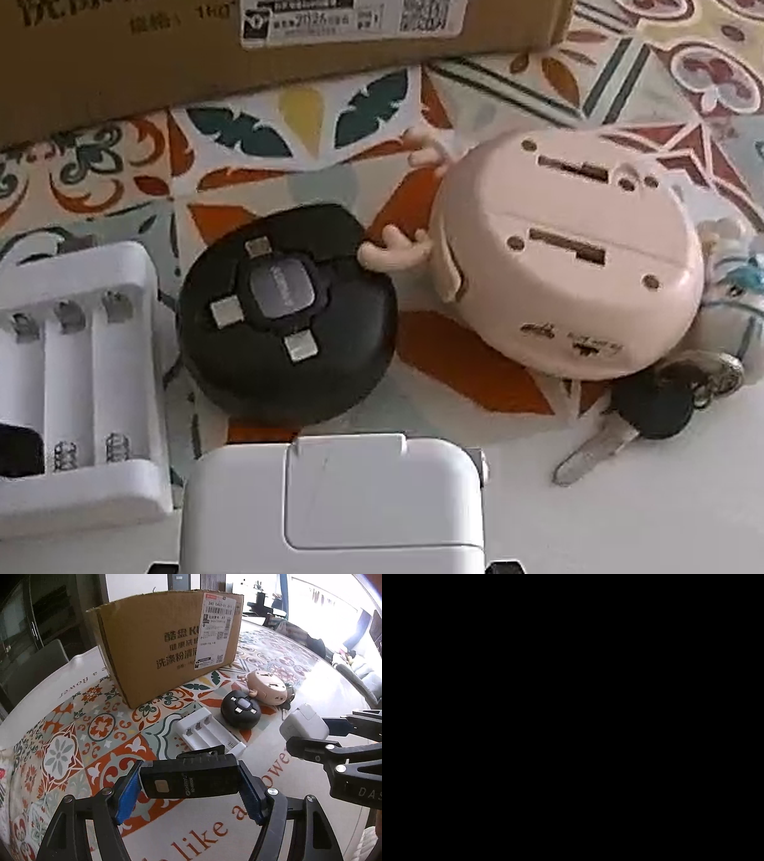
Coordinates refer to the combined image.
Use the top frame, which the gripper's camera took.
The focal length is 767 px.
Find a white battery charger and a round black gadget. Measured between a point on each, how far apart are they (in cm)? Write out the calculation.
White battery charger: pixel (76, 387), depth ≈ 19.1 cm
Round black gadget: pixel (287, 326), depth ≈ 17.3 cm
Difference in the image plane ≈ 5.8 cm
Depth difference = 19.1 - 17.3 = 1.8 cm
Straight-line distance = √(difference in the image plane² + depth difference²) = √(5.8² + 1.8²) = 6.1 cm
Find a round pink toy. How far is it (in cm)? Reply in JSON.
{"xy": [572, 263], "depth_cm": 16.6}
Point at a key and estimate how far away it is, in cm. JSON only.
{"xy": [634, 425], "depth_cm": 18.1}
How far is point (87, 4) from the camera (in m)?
0.199
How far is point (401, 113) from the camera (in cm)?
24.1
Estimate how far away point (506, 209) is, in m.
0.172
